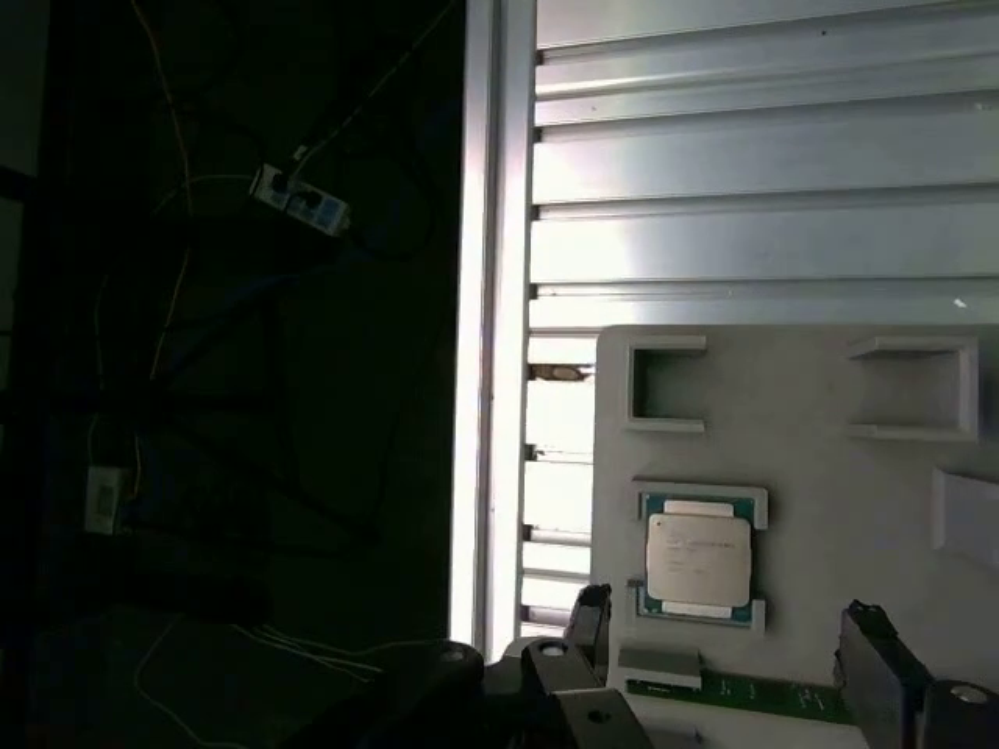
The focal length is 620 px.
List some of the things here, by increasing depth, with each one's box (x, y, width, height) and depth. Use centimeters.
green RAM module: [627, 669, 227, 57], 24.4 cm
gray plastic tray: [592, 326, 407, 423], 25.2 cm
silver CPU processor: [646, 512, 106, 97], 25.9 cm
white power strip: [250, 164, 100, 73], 124.0 cm

